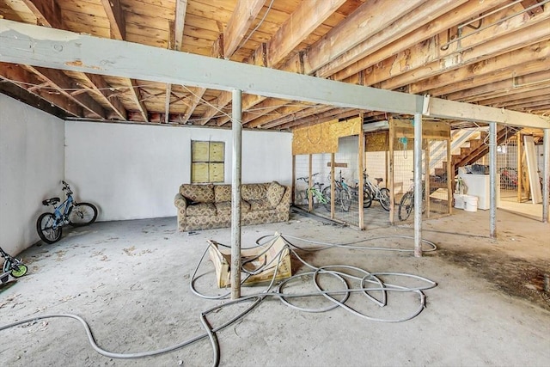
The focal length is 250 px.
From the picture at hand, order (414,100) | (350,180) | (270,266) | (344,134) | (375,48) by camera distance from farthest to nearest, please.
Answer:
(350,180)
(344,134)
(414,100)
(270,266)
(375,48)

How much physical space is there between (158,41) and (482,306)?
12.6 feet

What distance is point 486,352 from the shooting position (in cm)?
173

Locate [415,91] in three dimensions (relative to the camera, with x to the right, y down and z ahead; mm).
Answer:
(1919, -1256, 3414)

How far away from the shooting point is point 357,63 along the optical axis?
8.87 ft

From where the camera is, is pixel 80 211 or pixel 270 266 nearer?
pixel 270 266

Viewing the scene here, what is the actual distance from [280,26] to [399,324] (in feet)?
8.73

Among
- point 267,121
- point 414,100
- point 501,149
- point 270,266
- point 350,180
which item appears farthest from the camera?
point 501,149

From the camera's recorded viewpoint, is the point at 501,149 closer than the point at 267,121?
No

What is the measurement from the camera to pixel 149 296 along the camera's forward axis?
244 cm

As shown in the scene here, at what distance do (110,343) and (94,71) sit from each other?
2.01 m

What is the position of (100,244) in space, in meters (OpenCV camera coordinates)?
(-2.76, 0.96, 3.95)

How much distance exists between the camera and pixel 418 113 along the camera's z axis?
11.4 feet

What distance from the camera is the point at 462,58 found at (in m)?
2.44

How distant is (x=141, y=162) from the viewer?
19.0 feet

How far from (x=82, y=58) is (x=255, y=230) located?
3660 mm

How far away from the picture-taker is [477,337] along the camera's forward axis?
6.16 ft

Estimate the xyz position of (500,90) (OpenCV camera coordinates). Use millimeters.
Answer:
(3059, -1259, 3391)

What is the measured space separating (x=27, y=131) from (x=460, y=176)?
9739 mm

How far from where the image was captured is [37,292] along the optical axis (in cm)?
249

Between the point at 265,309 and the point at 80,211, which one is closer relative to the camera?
the point at 265,309

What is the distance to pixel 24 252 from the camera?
354 cm

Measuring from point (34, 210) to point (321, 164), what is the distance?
6.69 metres
